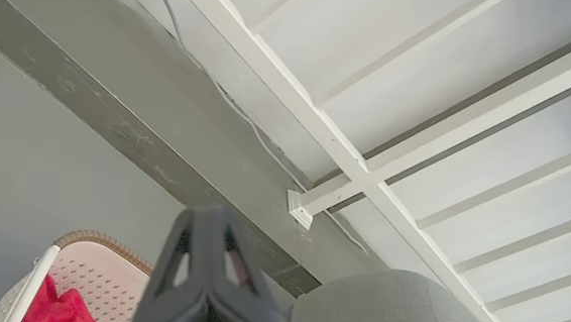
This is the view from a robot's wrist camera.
Say the depth of the surface at 224,59. Report lengths in centimeters. Just the number.
107.9
I want the one farther from the camera, the surface at 257,87 or the surface at 287,86.
surface at 257,87
Is the distance from the camera to the surface at 286,77 greater than the distance to the surface at 338,37?
no
what depth is the surface at 343,55 at
Report lengths in centimeters. Just the number.
115.4
Estimate how far the surface at 286,77 lies from the surface at 224,59 in the physical scene. Report lengths in centimeters. Just the number.
25.0
What depth does the camera see the surface at 373,7 at? Report lengths in centimeters. Just the number.
109.3
What is the Euclidean distance between the surface at 287,86 and the surface at 373,7? Report lengths in centimeters. Just the number.
32.6
